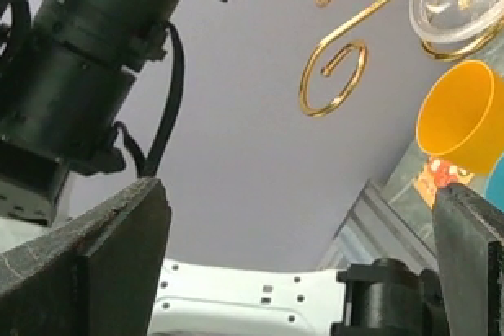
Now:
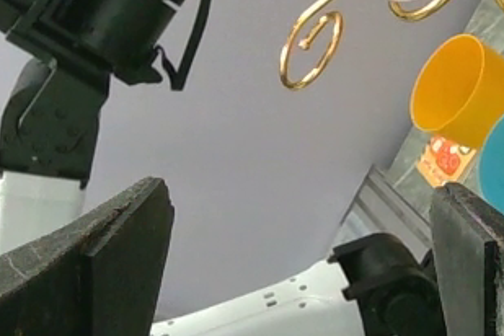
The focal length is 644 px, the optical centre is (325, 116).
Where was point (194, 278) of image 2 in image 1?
hidden
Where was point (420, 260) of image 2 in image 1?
[417, 273]
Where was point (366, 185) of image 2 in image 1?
[361, 199]
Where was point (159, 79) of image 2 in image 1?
moved
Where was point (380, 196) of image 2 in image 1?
[375, 212]
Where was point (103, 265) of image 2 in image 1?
on the gripper
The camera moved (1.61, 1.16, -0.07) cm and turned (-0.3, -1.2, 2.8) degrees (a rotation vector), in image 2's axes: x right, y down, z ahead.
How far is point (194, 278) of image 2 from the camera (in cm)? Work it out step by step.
Match in image 1: hidden, so can't triangulate
Depth ≈ 83.2 cm
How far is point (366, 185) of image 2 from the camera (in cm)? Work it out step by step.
Match in image 1: (361, 199)
Lens distortion: small
Corrected for the turn = (361, 199) rotated by (0.3, 1.2, -2.8) degrees = (378, 194)
Shift in x = 378 − 366 = 12 px
Pixels from centre = 378 − 325 = 53 px
Depth = (focal length × move right − pixels from centre × move ahead) / shift = (644 × 1.61 − 53 × (-0.07)) / 12 = (1036.84 − (-3.71)) / 12 = 1040.55 / 12 = 86.7 cm
